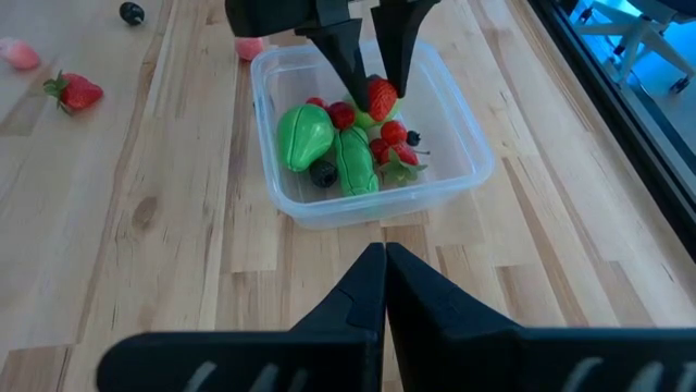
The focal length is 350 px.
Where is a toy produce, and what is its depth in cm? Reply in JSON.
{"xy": [306, 126], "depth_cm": 30.3}
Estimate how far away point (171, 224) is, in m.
0.29
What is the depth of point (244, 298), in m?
0.27
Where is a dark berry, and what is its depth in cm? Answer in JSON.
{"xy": [322, 170], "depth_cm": 31.4}
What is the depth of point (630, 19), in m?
2.04
